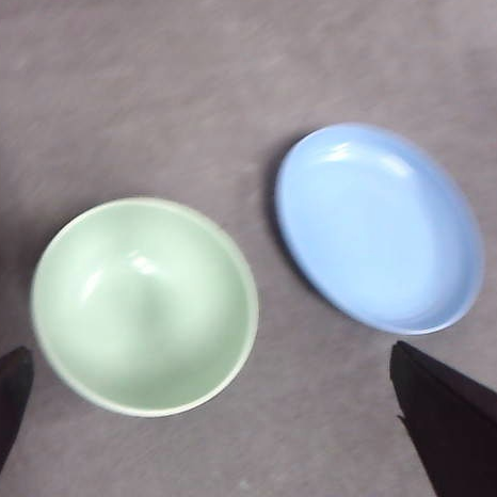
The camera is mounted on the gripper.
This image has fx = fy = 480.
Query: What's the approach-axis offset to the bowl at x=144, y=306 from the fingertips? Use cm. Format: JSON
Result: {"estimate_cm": 20.0}
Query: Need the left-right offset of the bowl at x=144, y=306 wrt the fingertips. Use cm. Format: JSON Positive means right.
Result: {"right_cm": -5.0}
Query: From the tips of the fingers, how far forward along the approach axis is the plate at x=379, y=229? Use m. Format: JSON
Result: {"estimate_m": 0.313}
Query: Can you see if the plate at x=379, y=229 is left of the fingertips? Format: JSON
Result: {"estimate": false}
